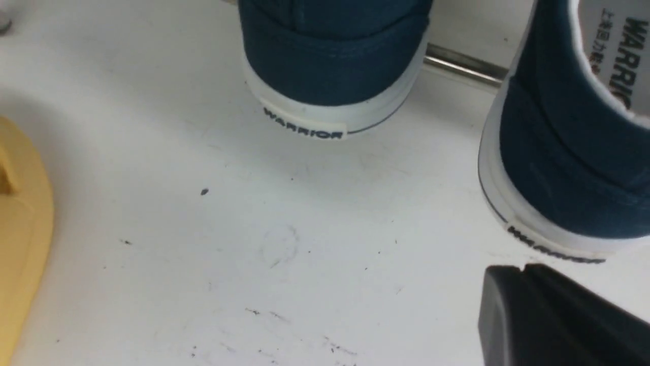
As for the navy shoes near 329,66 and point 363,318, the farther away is point 363,318.
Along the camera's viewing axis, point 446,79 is 27.3 cm out.
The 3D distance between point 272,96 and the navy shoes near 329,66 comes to 2.9 cm.
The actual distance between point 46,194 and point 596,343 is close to 26.2 cm.
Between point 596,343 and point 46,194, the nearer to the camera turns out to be point 596,343.
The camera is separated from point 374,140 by 26.3 cm.
